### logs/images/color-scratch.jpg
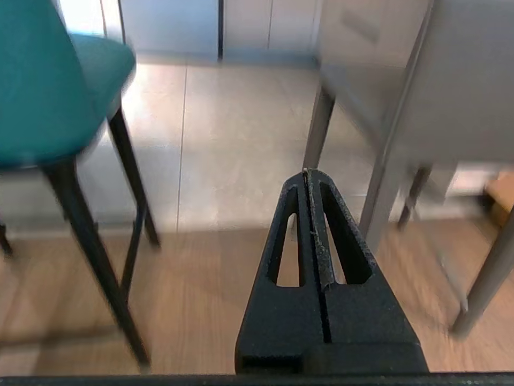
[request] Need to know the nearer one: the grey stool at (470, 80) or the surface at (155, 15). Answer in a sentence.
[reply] Looking at the grey stool at (470, 80) and the surface at (155, 15), the camera sits closer to the grey stool at (470, 80).
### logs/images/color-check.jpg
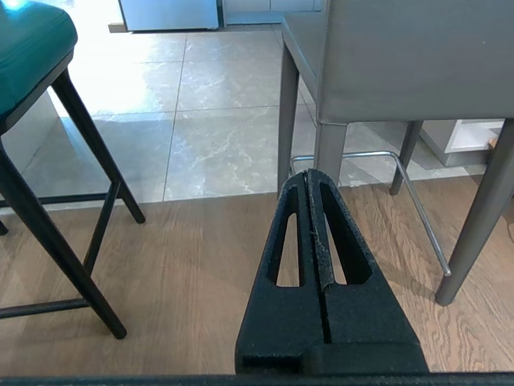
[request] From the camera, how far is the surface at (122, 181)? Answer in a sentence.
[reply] The depth of the surface at (122, 181) is 0.96 m.
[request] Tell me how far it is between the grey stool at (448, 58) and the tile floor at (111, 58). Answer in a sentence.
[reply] The grey stool at (448, 58) and the tile floor at (111, 58) are 2.04 m apart.
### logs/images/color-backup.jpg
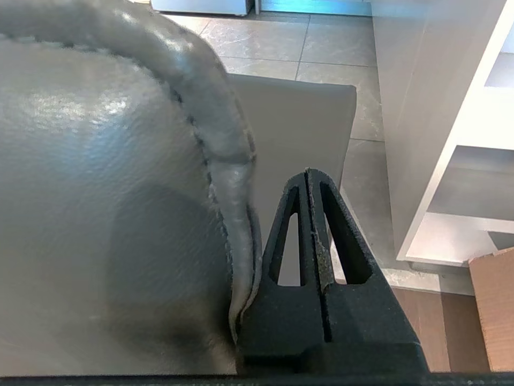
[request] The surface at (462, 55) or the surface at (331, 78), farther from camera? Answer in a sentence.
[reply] Between the surface at (462, 55) and the surface at (331, 78), the object deeper in the scene is the surface at (331, 78).
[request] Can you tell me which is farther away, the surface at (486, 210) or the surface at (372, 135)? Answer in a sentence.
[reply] Given the surface at (486, 210) and the surface at (372, 135), the farther one from the lens is the surface at (372, 135).
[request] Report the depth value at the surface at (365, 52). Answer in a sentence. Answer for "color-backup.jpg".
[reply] The camera depth at the surface at (365, 52) is 1.76 m.
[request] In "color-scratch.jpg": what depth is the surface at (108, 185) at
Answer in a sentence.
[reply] The camera depth at the surface at (108, 185) is 1.31 m.
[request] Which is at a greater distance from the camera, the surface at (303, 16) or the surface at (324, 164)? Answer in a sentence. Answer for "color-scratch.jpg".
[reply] Of the surface at (303, 16) and the surface at (324, 164), the more remote from the camera is the surface at (303, 16).
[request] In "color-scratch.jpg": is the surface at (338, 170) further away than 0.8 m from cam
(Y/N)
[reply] Y
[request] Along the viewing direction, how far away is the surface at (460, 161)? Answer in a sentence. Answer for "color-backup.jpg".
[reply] The distance between the lens and the surface at (460, 161) is 0.98 m.
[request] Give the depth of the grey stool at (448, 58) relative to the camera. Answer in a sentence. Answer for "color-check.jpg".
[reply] The grey stool at (448, 58) has a depth from the camera of 0.44 m.
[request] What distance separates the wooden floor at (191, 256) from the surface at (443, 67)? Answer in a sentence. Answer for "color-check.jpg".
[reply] The distance of the wooden floor at (191, 256) from the surface at (443, 67) is about 0.78 m.
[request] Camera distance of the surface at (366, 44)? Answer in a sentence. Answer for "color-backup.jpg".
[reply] Judging by eye, the surface at (366, 44) is 1.83 m from the camera.
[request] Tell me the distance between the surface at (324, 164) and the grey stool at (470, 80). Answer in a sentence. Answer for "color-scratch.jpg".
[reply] The grey stool at (470, 80) lies at a distance from the surface at (324, 164) of about 1.09 m.
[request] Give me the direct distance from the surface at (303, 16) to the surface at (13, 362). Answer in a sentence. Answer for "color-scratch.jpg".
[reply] The real-world distance between the surface at (303, 16) and the surface at (13, 362) is approximately 2.52 m.
